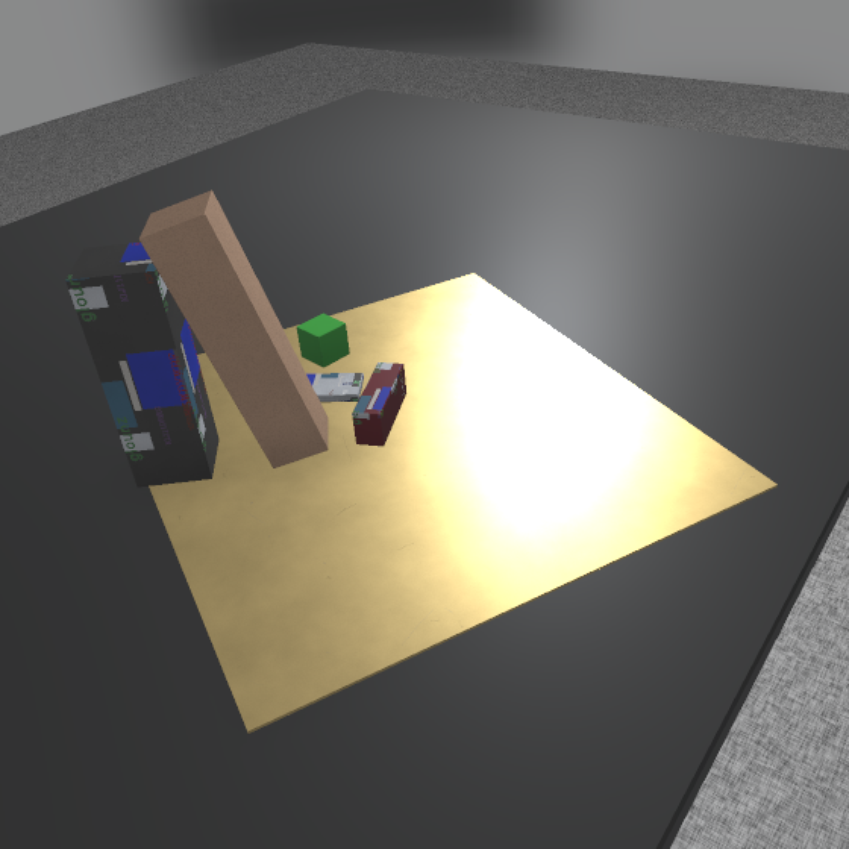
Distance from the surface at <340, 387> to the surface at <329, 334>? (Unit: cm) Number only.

6

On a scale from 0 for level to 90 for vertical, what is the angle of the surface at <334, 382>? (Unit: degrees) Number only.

0

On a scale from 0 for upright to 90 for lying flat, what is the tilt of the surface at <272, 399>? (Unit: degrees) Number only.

0

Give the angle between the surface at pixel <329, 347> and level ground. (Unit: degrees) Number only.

90

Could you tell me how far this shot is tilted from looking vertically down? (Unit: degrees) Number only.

55

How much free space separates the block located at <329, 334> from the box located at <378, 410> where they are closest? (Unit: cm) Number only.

7

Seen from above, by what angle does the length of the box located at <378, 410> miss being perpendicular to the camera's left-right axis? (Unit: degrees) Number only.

15

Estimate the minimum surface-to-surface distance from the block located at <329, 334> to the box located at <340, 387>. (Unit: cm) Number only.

2

